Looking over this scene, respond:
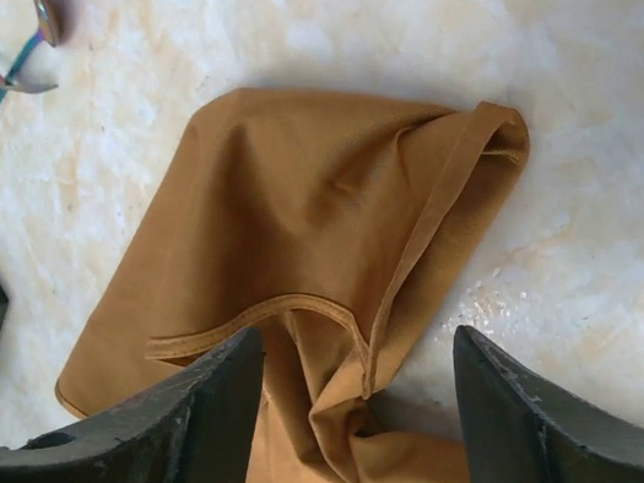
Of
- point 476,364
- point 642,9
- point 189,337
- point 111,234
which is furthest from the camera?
point 111,234

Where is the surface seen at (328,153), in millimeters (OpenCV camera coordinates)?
(3, -32, 197)

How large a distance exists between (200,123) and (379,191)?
0.10 m

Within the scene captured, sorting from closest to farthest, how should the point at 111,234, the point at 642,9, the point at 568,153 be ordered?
the point at 642,9, the point at 568,153, the point at 111,234

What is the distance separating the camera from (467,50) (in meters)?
0.18

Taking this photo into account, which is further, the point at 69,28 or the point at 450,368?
the point at 69,28

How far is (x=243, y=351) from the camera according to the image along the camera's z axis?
0.12 m

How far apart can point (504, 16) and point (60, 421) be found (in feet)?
1.82

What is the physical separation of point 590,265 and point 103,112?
29.1 centimetres

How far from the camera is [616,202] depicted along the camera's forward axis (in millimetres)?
160

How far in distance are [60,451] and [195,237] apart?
0.16m

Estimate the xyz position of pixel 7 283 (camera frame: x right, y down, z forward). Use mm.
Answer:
(-296, 41, 528)

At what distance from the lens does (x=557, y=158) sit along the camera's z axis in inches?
6.63

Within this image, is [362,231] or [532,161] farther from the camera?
[362,231]

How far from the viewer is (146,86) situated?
0.30 m

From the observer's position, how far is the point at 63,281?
44.6cm

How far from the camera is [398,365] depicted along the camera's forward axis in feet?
0.72

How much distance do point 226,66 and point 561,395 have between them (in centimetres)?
21.9

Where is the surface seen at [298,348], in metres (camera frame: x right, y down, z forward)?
(-0.010, 0.048, 0.238)

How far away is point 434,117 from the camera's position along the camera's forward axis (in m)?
0.18

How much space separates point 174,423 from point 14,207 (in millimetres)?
454

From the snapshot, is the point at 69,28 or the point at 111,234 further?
the point at 111,234

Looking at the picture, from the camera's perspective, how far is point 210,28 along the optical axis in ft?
0.85
